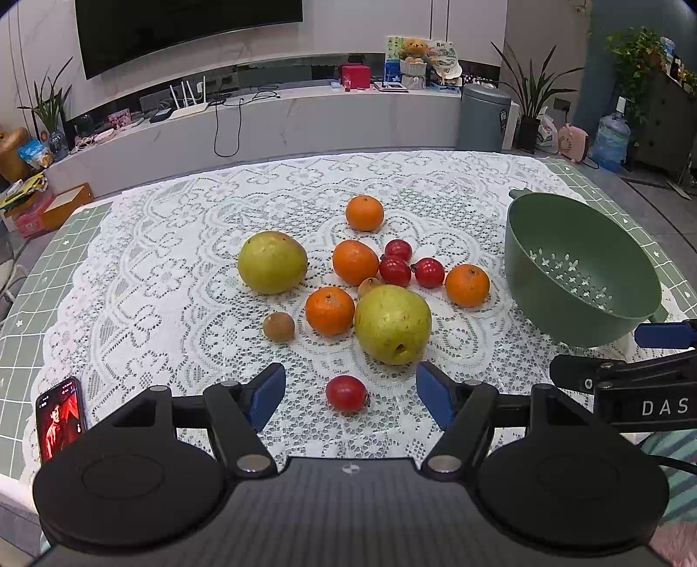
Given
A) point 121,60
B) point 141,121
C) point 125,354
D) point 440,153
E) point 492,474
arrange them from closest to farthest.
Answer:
point 492,474 < point 125,354 < point 440,153 < point 121,60 < point 141,121

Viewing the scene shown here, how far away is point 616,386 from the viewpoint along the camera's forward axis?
9.6cm

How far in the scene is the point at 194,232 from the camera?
1.328 ft

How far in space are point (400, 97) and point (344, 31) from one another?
488 mm

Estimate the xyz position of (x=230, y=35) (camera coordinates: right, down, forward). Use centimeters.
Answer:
(-60.3, -129.0, 117.0)

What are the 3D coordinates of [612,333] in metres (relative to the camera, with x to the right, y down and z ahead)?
(0.226, 0.036, 0.212)

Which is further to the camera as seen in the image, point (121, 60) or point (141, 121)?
point (141, 121)

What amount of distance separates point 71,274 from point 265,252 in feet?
1.149

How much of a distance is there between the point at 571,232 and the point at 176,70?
6.070 feet

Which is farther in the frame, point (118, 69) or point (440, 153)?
point (118, 69)

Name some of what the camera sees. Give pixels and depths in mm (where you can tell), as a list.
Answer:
- white lace tablecloth (143, 279)
- lone cherry tomato (346, 392): 229 mm

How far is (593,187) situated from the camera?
0.537 m

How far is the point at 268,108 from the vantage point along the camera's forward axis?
4.314 ft

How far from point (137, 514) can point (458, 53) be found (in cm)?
208.1

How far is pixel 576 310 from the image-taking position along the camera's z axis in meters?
0.216

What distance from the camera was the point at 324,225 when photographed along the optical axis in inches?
16.01

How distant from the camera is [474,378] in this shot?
0.258m

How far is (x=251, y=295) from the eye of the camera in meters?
0.323
